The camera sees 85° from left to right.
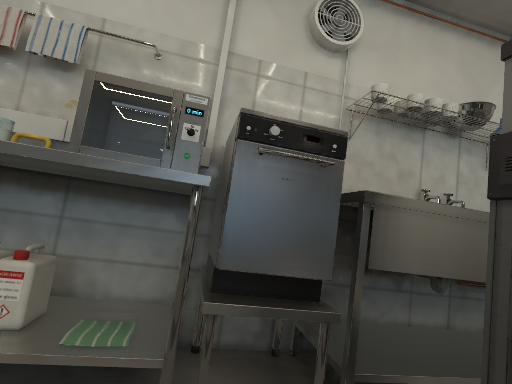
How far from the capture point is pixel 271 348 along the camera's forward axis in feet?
5.22

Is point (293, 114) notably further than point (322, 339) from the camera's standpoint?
Yes

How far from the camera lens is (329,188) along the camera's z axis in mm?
1119

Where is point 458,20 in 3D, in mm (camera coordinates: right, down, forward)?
(1511, -1280, 2075)

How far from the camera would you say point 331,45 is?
5.782ft

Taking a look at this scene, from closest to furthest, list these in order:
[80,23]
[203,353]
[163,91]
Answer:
[203,353] < [163,91] < [80,23]

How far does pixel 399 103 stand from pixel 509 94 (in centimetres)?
110.0

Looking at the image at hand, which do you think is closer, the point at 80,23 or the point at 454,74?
the point at 80,23

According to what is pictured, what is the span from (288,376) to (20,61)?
207.7cm

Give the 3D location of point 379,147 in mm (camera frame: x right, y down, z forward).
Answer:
(818, -295, 1842)

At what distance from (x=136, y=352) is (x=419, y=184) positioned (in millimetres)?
1881

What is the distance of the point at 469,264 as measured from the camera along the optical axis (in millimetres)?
1182

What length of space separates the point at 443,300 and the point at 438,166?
0.91m

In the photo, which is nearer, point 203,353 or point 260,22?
point 203,353

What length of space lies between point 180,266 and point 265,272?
309 mm

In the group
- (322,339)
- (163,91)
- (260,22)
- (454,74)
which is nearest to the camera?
(322,339)

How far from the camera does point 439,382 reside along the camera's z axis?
44.39 inches

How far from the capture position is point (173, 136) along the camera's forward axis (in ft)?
3.73

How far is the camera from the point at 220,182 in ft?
4.90

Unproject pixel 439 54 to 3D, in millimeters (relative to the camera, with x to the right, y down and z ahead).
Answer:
(1329, -996, 2013)

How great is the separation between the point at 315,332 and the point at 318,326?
0.342 feet

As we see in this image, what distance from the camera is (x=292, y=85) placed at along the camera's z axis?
1.74 m

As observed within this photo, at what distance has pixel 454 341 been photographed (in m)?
1.60
